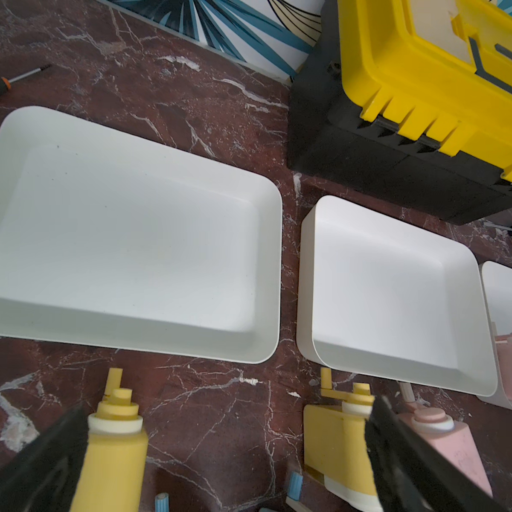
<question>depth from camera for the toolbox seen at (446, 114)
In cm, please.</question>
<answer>around 26.9 cm</answer>
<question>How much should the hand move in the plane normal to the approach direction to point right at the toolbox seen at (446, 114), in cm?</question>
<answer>20.8 cm right; 7.7 cm up</answer>
